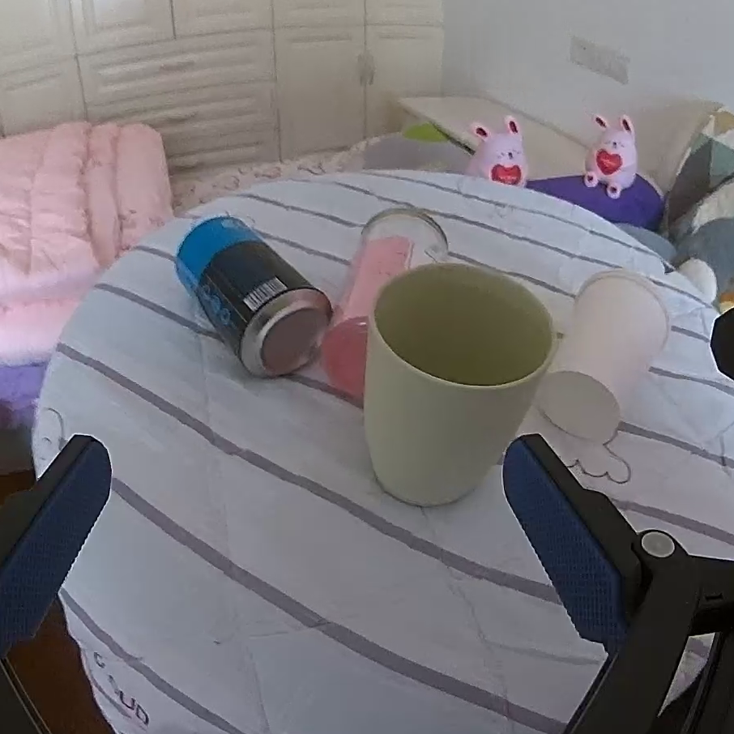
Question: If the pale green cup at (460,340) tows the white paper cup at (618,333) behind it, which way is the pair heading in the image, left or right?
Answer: Left

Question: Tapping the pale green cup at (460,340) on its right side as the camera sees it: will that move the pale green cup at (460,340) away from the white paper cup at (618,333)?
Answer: Yes

